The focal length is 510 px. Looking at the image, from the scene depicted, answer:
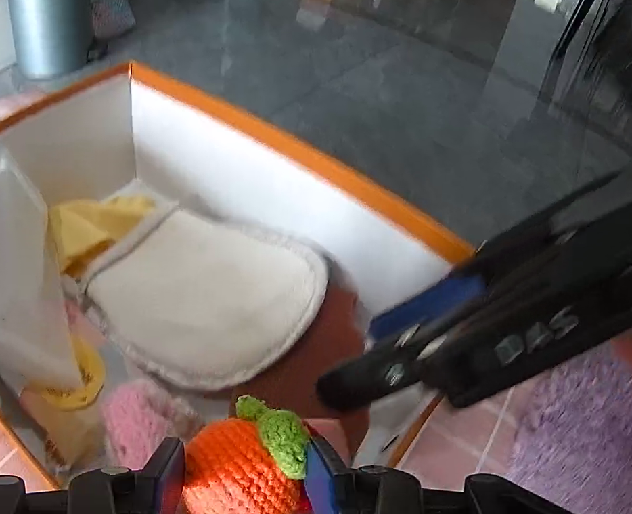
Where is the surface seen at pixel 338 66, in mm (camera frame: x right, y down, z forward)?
(85, -611, 1538)

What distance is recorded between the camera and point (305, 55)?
1566mm

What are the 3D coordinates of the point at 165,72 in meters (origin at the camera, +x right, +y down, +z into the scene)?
(-0.422, -0.555, 1.365)

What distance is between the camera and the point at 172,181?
1.060ft

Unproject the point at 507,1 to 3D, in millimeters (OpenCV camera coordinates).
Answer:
(1257, -1654, 2754)

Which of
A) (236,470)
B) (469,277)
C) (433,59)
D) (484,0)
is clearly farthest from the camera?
(484,0)

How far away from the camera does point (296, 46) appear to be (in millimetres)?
1601

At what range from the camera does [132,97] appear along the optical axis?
1.000 ft

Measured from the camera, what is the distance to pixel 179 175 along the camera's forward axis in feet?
1.034

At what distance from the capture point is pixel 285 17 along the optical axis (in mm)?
1791

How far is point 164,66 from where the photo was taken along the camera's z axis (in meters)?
1.385

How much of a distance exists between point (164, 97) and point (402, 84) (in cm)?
138.1

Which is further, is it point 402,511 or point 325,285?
point 325,285

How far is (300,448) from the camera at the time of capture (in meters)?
0.119

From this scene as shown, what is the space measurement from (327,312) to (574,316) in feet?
0.537

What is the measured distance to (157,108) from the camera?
0.293 metres

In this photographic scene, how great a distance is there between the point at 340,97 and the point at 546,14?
71.33 inches

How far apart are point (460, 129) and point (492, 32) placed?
1152mm

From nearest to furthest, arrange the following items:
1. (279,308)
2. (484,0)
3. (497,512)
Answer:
1. (497,512)
2. (279,308)
3. (484,0)

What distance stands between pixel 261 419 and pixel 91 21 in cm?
159.3

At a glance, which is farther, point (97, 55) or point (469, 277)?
point (97, 55)

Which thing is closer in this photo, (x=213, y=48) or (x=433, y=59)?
(x=213, y=48)

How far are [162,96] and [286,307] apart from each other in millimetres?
147
